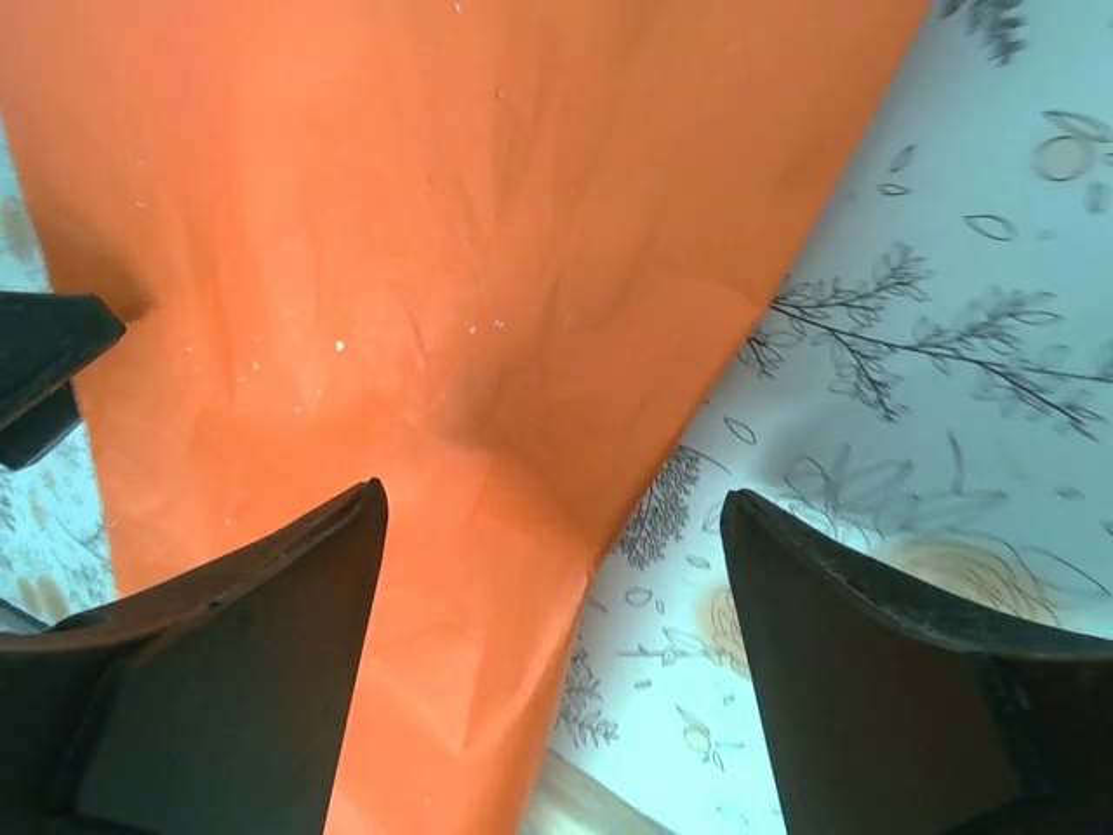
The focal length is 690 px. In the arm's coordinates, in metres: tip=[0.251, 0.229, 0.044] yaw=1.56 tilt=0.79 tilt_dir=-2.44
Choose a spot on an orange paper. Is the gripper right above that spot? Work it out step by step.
Orange paper: pixel (449, 251)
Where the gripper would land: (615, 463)
Error right in the picture: about -0.045 m
Error up in the picture: about 0.051 m
Picture right, in the arm's axes = (cos(yaw), sin(yaw)) = (cos(1.56), sin(1.56)) = (0.011, 1.000)
Picture up, in the arm's axes = (-sin(yaw), cos(yaw)) = (-1.000, 0.011)
Move = error right * picture right + error up * picture up = -0.045 * (0.011, 1.000) + 0.051 * (-1.000, 0.011) = (-0.051, -0.044) m
Goal = tip + move = (0.251, 0.229) + (-0.051, -0.044) = (0.200, 0.185) m
Length of the move = sqrt((-0.051)^2 + (-0.044)^2) = 0.067 m
Lined up (within 0.02 m)? 0.067 >= 0.02, so no
